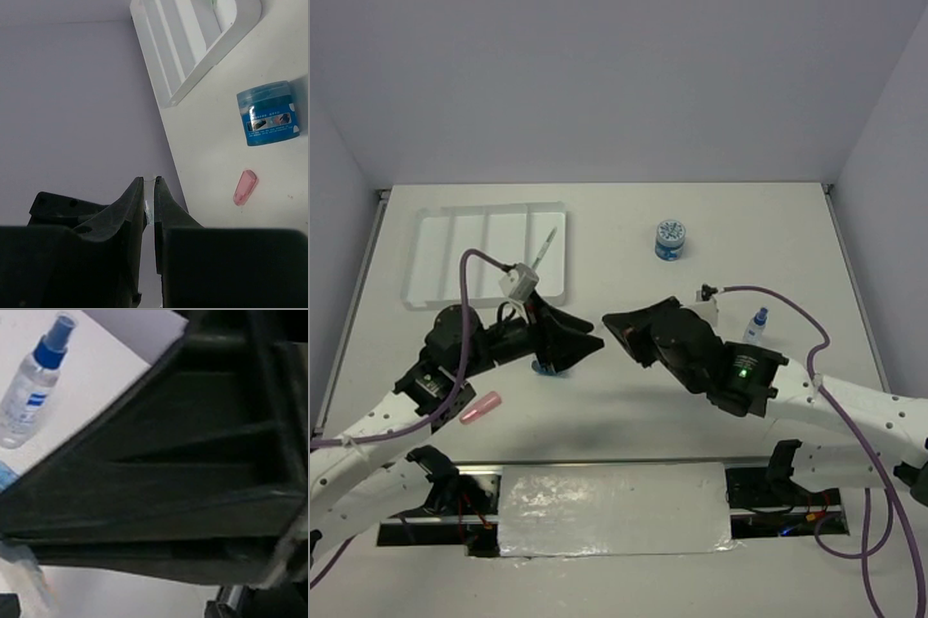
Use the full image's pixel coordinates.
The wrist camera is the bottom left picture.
**Question:** Of pixel <249, 357> and pixel <81, 505>, which is a longer way from the camera?
a. pixel <249, 357>
b. pixel <81, 505>
**Answer:** a

**Question:** the depth at pixel <170, 442>?
a. 0.246m
b. 0.174m
**Answer:** b

**Question:** How far from the camera would you say pixel <117, 321> is?
a. 0.777m
b. 1.174m
**Answer:** a

**Question:** What's the straight distance from pixel <168, 531> over to pixel <81, 505>?
a. 0.043m
b. 0.024m
**Answer:** b

**Question:** I'd like the distance from the camera to pixel <157, 595>.
a. 0.512m
b. 0.050m
c. 0.108m
d. 0.236m
**Answer:** a

**Question:** How far does the camera sit from pixel <168, 531>?
a. 0.101m
b. 0.160m
**Answer:** b

**Question:** How far away does pixel <90, 468> sit from the point where this was shot?
a. 0.271m
b. 0.167m
**Answer:** b

